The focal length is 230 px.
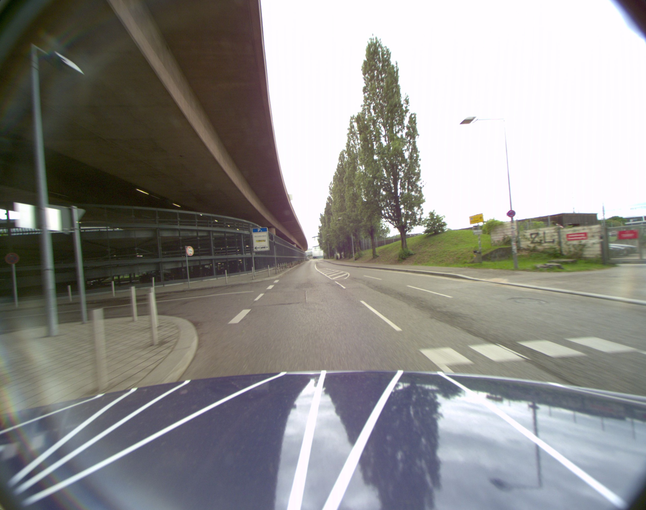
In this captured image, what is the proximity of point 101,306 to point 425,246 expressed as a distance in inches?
1072

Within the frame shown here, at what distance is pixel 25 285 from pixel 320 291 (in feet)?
59.7

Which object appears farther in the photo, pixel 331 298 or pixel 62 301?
pixel 62 301

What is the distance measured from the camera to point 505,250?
16.0 m

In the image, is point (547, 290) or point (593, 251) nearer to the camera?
point (547, 290)

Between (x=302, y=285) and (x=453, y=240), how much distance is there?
18.0 metres

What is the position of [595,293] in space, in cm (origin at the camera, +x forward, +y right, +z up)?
(651, 777, -104)

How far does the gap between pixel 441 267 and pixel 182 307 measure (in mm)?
15738

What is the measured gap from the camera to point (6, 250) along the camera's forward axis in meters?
14.2

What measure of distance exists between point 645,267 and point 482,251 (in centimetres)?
651

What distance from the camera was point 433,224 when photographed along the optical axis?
28.8 m

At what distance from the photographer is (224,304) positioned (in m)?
8.67

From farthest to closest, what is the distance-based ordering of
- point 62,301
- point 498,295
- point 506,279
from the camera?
point 62,301, point 506,279, point 498,295

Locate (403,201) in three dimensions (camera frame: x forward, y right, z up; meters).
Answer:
(24.30, 8.52, 5.96)

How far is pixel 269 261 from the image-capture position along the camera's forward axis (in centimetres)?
3395

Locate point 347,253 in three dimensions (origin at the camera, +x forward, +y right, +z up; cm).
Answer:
(6670, 688, 104)

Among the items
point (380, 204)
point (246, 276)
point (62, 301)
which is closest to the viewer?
point (62, 301)

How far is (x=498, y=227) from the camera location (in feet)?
58.4

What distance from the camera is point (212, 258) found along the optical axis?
808 inches

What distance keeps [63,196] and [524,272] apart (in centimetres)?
3521

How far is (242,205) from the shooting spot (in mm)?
28238

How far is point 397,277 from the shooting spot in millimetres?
13685
